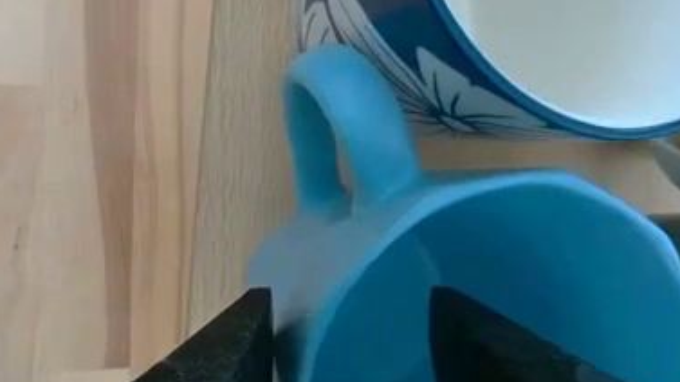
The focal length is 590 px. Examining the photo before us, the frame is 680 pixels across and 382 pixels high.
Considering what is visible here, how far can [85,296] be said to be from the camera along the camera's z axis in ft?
1.008

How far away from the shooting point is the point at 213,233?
32.9 centimetres

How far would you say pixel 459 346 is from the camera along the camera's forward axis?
0.295ft

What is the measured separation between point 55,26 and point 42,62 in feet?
0.066

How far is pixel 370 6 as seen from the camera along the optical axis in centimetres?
10.7

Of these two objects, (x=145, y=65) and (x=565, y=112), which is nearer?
(x=565, y=112)

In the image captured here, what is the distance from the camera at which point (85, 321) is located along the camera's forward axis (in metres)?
0.308

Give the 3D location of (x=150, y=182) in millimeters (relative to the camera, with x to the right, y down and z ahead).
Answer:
(-105, -5, 316)

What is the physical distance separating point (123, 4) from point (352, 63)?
241 millimetres

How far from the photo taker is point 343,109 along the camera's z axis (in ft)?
0.358

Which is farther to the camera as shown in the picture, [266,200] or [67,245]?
[266,200]

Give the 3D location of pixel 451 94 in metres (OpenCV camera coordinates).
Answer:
(0.020, -0.017, 0.106)

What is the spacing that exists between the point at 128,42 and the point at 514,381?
0.292 m

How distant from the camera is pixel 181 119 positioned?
1.052 ft

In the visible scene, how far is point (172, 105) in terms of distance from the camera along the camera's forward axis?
12.53 inches

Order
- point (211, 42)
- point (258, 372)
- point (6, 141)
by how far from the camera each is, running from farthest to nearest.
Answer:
point (211, 42) → point (6, 141) → point (258, 372)

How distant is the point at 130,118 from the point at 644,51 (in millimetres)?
266
